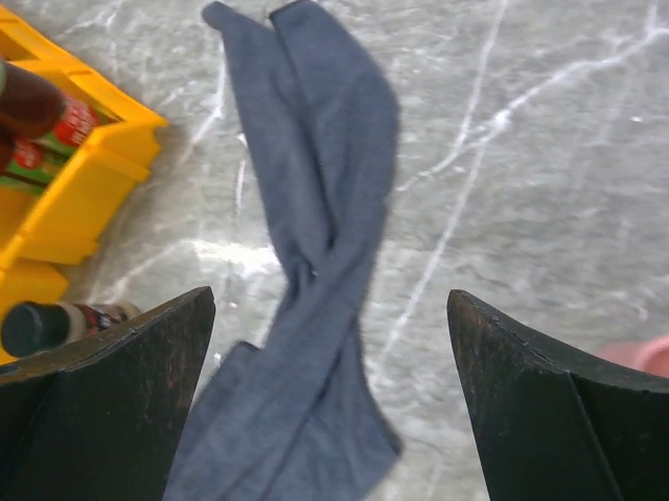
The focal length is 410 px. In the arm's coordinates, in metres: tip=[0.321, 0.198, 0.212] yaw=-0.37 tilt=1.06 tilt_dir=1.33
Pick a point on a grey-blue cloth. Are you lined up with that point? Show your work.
Grey-blue cloth: pixel (286, 425)
Spot straight below the gripper: (392, 309)
Offset right in the image ≈ -0.083 m
Offset up in the image ≈ -0.092 m
Image right, in the arm's axes = (cos(yaw), sin(yaw)) = (cos(-0.37), sin(-0.37)) = (0.932, -0.362)
Image up, in the arm's axes = (-sin(yaw), cos(yaw)) = (0.362, 0.932)
Move = offset right × image right + offset up × image up = -0.083 × (0.932, -0.362) + (-0.092) × (0.362, 0.932) = (-0.111, -0.056) m
Goal = tip + move = (0.321, 0.198) + (-0.111, -0.056) = (0.210, 0.142) m
Distance to move = √((-0.111)² + (-0.056)²) = 0.124 m
Lined up (within 0.02 m)? 0.124 ≥ 0.02, so no
